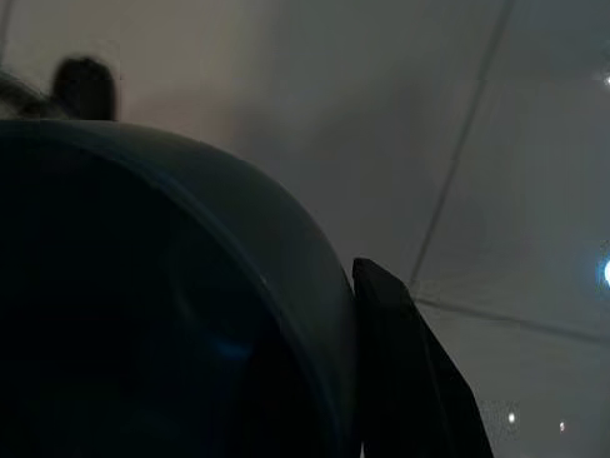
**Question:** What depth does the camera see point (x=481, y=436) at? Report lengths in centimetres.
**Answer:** 7.4 cm

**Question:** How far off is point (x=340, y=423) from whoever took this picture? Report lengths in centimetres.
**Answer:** 7.0 cm

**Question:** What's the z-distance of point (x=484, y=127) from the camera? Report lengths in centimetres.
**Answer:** 66.1 cm

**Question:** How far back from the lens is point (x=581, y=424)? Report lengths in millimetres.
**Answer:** 859 mm

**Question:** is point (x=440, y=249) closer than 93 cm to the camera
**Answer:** yep

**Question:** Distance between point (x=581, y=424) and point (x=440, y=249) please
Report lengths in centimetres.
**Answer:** 43.2 cm

